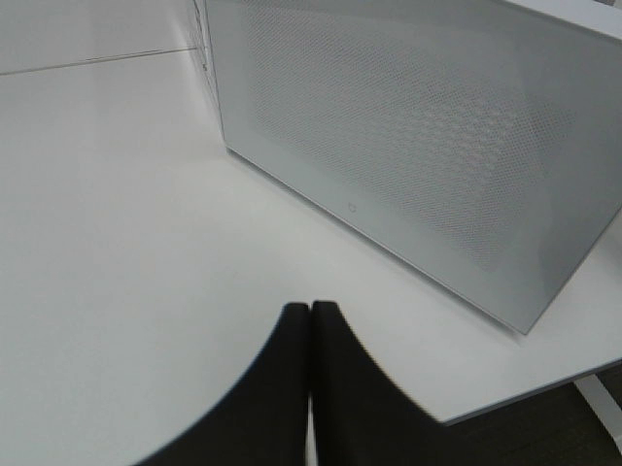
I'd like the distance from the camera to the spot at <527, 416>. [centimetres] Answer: 106.5
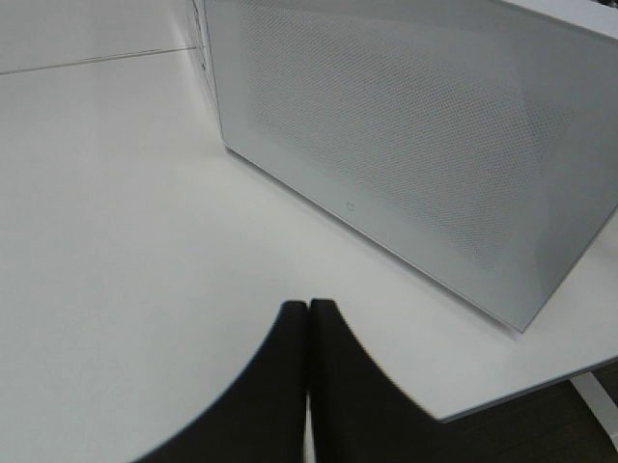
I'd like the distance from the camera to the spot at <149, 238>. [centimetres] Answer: 44.7
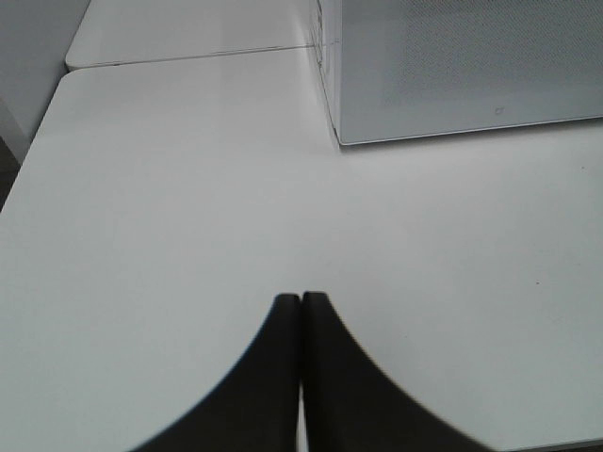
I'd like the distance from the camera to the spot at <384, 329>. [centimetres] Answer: 38.0
